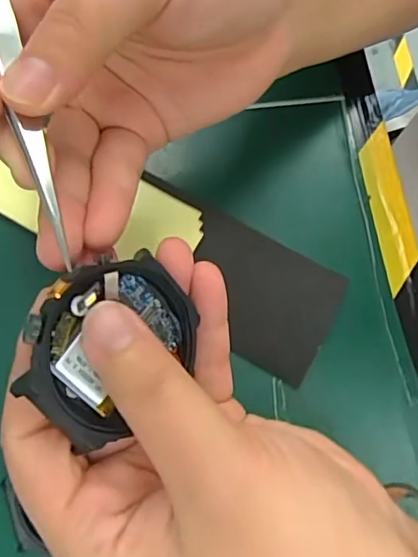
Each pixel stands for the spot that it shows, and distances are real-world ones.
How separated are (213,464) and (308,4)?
157mm

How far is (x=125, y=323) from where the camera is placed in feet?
0.461

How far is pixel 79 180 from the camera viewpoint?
0.160 metres

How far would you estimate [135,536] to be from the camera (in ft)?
0.455

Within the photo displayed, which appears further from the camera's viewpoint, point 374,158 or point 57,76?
point 374,158

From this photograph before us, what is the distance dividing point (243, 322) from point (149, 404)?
0.112 m

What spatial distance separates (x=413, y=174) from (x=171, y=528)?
0.269 metres

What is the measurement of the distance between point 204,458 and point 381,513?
0.059 metres

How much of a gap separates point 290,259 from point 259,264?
0.050 feet

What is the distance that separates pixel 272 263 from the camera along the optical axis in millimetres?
249

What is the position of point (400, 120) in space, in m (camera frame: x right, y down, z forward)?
(0.158, -0.132, 0.435)

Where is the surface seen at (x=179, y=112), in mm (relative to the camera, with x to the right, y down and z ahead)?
(-11, -60, 184)

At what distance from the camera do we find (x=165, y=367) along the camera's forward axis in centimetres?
13.7

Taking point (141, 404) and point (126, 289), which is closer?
point (141, 404)

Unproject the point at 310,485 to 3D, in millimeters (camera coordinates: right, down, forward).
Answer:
(24, 49, 132)

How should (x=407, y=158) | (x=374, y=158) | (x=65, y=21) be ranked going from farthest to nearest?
(x=407, y=158), (x=374, y=158), (x=65, y=21)

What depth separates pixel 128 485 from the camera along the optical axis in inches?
5.87

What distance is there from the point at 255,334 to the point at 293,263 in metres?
0.038

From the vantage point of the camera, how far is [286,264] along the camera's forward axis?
9.80 inches

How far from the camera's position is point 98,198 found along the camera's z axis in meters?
0.159

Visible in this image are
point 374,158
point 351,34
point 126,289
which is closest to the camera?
point 126,289

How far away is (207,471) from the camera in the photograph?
127mm

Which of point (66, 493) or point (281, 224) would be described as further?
point (281, 224)
